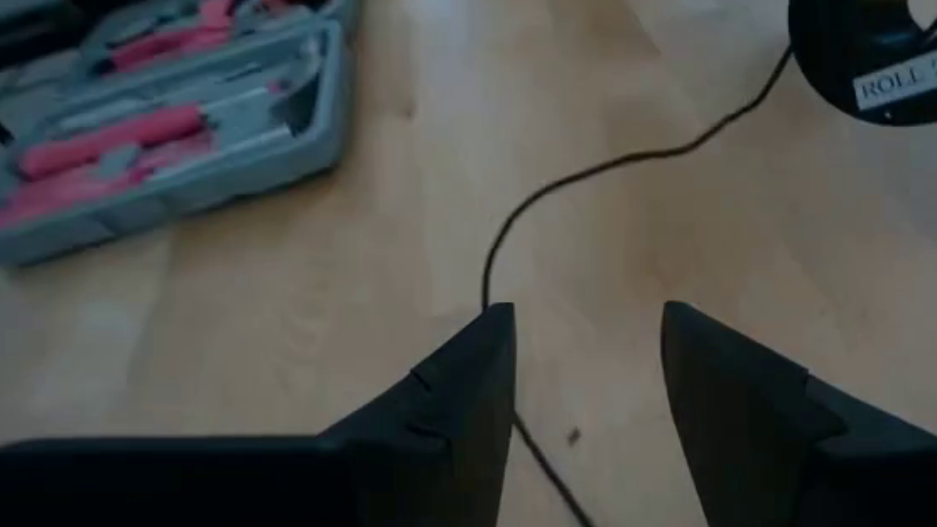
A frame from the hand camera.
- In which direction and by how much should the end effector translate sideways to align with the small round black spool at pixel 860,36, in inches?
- Right by 3.1 inches
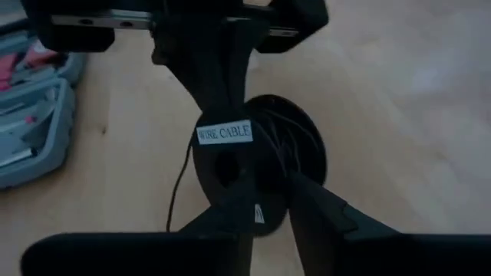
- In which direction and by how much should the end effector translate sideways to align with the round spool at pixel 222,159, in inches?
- Left by 0.9 inches
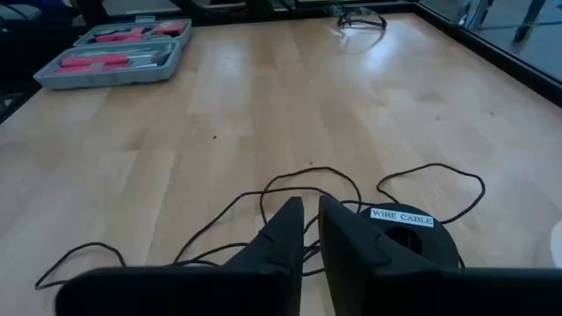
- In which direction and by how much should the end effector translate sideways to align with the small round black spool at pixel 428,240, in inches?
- Right by 3.1 inches
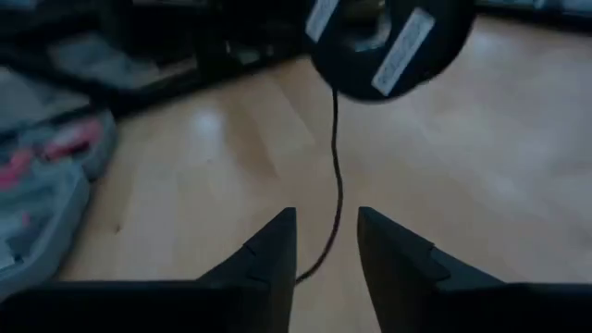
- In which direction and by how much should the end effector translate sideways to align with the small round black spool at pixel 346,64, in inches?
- Right by 0.4 inches
